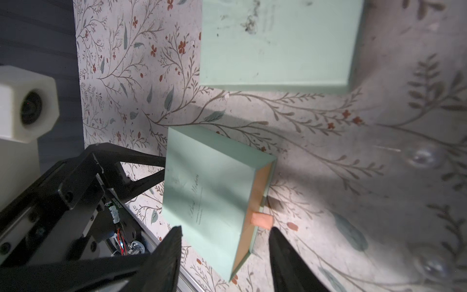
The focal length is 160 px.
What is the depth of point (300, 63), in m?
0.078
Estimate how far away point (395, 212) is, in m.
0.090
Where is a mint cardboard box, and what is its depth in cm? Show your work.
Position in the image: (274, 45)
Endpoints: (200, 42), (357, 47)
Size in pixels = sqrt((357 - 200)^2 + (47 - 42)^2) = 157 px
True size: about 9.0 cm
Distance from the camera = focal length * true size / size in pixels = 160 * 9.0 / 157 = 9.2 cm
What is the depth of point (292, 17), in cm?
7.9
